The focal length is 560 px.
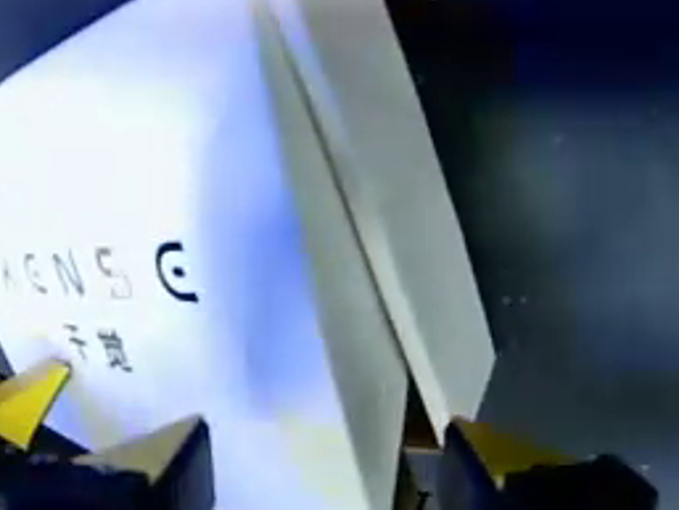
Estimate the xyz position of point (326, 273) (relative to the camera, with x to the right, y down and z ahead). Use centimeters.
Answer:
(-0.3, 0.4, 11.4)

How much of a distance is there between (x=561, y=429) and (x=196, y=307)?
0.14 meters

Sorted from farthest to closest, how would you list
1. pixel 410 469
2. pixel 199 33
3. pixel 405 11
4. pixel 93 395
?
pixel 410 469
pixel 93 395
pixel 405 11
pixel 199 33

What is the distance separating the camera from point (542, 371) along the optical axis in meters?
0.18

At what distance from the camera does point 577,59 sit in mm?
113

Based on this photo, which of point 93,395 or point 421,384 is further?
point 93,395

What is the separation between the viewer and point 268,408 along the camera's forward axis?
135 millimetres

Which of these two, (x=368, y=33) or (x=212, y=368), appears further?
(x=212, y=368)

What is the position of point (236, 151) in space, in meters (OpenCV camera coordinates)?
(-0.020, -0.020, 0.107)

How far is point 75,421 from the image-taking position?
0.20 metres

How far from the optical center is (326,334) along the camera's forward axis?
117mm

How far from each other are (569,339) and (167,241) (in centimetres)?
12.3

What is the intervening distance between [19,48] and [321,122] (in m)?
0.15

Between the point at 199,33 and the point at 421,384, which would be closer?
the point at 199,33

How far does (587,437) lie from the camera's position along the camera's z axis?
19.0cm

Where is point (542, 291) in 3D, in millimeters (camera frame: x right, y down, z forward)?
(60, 12, 157)

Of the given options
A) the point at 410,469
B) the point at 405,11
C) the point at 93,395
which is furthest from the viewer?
the point at 410,469

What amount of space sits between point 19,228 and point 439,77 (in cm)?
14.1

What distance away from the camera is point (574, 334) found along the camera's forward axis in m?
0.16

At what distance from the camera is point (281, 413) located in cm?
13.3

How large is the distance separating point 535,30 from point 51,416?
0.776 feet

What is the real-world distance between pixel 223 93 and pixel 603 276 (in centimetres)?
11.3

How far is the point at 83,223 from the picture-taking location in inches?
5.58
